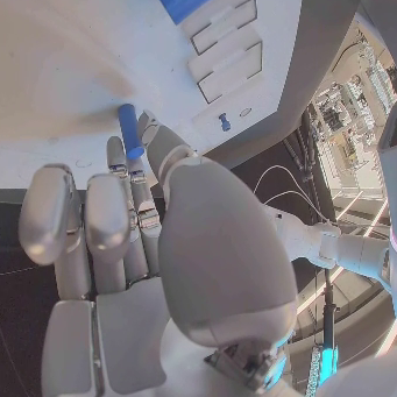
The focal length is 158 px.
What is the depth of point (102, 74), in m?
0.105
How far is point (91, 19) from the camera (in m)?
0.067
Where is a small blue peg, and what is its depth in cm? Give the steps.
Position in the image: (129, 131)
Endpoints: (124, 104), (136, 159)
Size in the image = √((136 − 124)² + (159 − 104)²) = 56 px
True size ≈ 4.6 cm
Depth = focal length × true size / size in the image = 158 × 4.6 / 56 = 13.0 cm
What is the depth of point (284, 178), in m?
0.648
